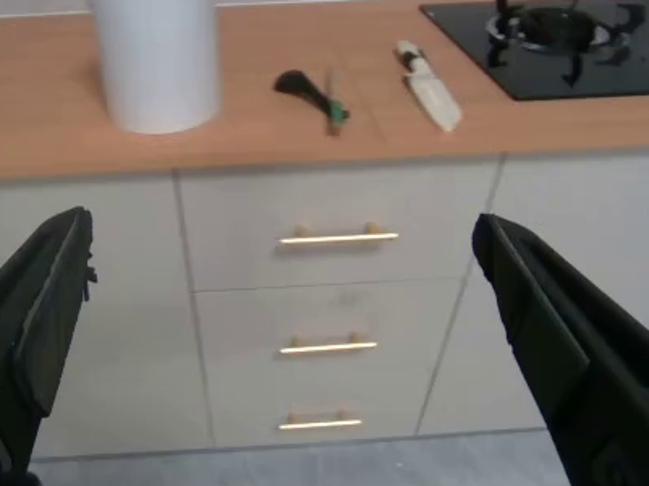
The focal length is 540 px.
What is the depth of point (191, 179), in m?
0.603
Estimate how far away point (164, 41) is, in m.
0.543
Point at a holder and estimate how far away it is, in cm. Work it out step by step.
Pixel: (151, 34)
Edge pixels: (99, 44), (215, 35)
Size in pixels = √((215 - 99)² + (44 - 35)²) = 116 px
True size ≈ 12.4 cm
Depth = focal length × true size / size in pixels = 540 × 12.4 / 116 = 57.7 cm
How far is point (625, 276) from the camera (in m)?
0.785
